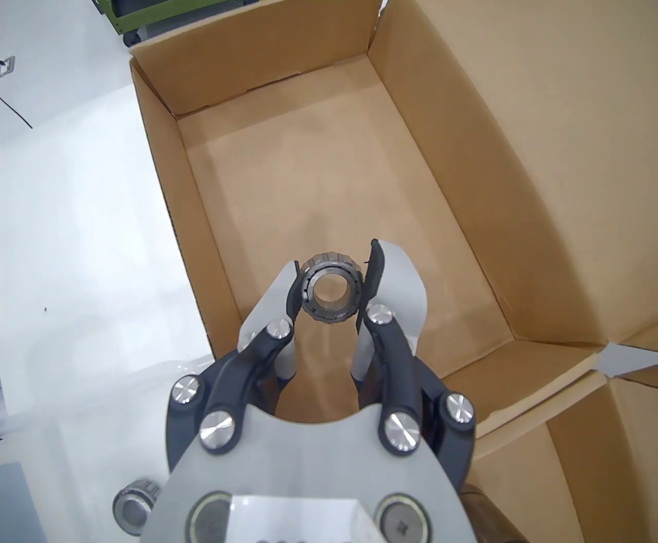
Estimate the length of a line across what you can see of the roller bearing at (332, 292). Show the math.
Actual span ≈ 3.5 cm
Edges: (331, 252), (334, 323)
Apparent span = √((334 − 331)² + (323 − 252)²) = 71 px
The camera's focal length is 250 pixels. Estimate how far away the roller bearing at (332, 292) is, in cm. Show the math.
Distance from the camera = focal length × actual span ÷ apparent span = 250 × 3.5 ÷ 71 = 12.3 cm
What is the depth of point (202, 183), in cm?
21.4
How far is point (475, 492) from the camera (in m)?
0.161
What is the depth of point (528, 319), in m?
0.169
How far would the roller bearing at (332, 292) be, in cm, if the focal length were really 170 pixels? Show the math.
Distance from the camera = focal length × actual span ÷ apparent span = 170 × 3.5 ÷ 71 = 8.4 cm
